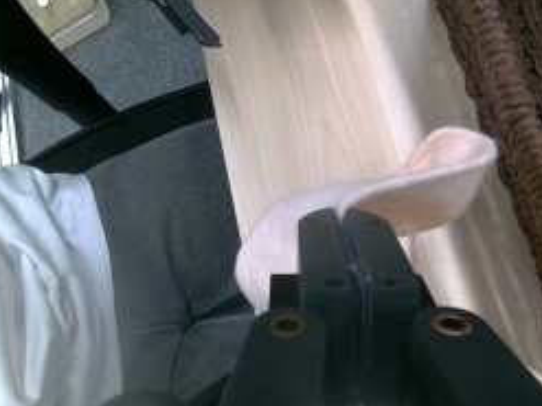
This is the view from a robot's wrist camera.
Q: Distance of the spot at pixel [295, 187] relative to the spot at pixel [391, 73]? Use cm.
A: 9.1 centimetres.
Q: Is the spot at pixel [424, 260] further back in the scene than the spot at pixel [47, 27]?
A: No.
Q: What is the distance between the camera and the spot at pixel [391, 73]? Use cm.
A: 28.8 centimetres.
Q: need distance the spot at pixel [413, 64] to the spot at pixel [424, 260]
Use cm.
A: 11.7 centimetres.
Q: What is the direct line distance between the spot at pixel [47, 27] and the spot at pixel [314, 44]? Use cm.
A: 119.5 centimetres.
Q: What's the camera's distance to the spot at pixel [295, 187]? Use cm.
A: 29.6 centimetres.
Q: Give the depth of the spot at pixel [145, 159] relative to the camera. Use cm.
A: 44.9 centimetres.
